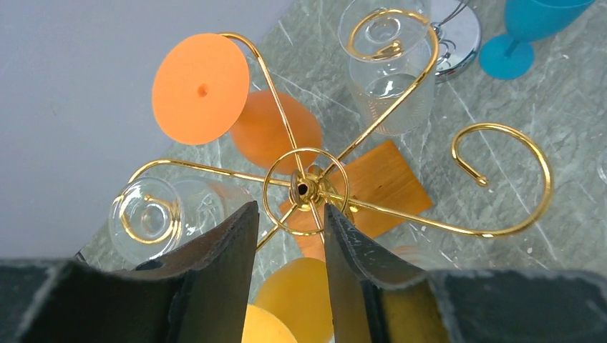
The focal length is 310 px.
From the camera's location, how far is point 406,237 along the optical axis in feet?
1.564

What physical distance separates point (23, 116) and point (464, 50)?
25.00 inches

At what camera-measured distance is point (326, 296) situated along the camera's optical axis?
10.70 inches

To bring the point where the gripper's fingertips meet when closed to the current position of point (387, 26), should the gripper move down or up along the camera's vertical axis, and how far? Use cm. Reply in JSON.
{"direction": "up", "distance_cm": 11.0}

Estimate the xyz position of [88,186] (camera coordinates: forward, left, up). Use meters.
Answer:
(0.556, 0.389, -0.024)

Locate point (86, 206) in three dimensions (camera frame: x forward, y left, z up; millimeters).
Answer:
(584, 413, -64)

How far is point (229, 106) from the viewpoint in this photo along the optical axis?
0.199 meters

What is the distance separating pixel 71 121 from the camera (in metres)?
0.453

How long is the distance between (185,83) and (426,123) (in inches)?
15.68

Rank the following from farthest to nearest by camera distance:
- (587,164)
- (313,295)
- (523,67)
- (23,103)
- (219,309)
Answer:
1. (523,67)
2. (587,164)
3. (23,103)
4. (313,295)
5. (219,309)

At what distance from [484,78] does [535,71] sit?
2.73 inches

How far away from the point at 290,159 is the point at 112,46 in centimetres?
36.8

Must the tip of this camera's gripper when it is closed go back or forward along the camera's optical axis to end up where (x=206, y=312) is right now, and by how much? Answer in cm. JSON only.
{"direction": "back", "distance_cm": 8.0}

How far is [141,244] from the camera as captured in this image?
20.0cm

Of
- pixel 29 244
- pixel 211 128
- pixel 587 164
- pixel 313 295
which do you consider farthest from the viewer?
pixel 29 244

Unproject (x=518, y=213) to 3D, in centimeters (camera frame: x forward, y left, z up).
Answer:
(44.1, -31.1, -5.7)

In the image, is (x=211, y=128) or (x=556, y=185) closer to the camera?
(x=211, y=128)

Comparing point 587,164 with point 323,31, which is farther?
point 323,31

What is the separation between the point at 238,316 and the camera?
0.334 ft

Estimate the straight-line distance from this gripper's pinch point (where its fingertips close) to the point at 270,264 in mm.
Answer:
407

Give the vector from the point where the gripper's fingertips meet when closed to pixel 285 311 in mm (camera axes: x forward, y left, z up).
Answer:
(82, 7, -86)

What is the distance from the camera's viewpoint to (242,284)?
0.108 metres

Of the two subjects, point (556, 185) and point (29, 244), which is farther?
point (29, 244)

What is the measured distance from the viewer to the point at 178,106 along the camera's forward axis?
0.208 metres

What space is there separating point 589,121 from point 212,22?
1.923ft

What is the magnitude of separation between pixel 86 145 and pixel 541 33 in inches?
26.00

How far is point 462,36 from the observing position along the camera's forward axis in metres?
0.480
